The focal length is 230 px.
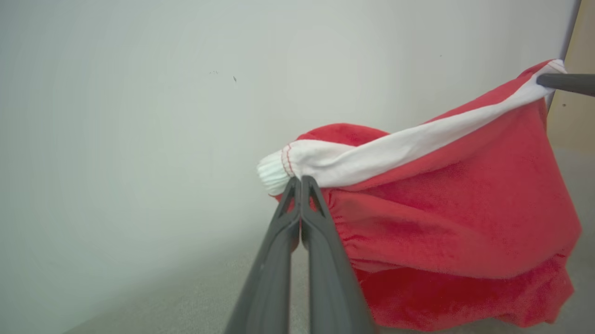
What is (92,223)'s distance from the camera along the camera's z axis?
1.196ft

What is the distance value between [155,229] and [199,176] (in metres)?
0.126

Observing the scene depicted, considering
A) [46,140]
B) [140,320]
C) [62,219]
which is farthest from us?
[62,219]

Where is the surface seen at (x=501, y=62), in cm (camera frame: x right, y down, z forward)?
(70.7, -33.1, 74.7)

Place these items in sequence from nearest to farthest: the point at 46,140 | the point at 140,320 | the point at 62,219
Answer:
the point at 140,320
the point at 46,140
the point at 62,219

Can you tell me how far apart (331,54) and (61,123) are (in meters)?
0.462

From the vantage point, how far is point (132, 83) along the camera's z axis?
337 millimetres

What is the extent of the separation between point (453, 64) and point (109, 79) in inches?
31.75

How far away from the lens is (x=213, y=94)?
0.390 metres

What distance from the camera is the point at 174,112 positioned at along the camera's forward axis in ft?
1.220

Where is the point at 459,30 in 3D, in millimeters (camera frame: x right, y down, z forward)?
(457, -358, 612)

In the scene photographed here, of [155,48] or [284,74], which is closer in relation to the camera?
[155,48]

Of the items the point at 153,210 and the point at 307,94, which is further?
the point at 307,94

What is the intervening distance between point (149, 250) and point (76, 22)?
0.377m

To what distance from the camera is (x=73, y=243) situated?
36.0cm

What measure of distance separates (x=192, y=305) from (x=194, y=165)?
8.71 inches

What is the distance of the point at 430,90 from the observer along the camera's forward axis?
63.0 cm

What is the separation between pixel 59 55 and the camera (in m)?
0.291

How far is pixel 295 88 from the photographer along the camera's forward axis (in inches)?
17.85

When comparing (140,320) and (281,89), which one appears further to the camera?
(281,89)

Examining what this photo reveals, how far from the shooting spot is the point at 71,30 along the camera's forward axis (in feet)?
0.947

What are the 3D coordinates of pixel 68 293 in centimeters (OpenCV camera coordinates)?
(-39.4, 23.5, 37.6)

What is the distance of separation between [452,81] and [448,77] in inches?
1.12
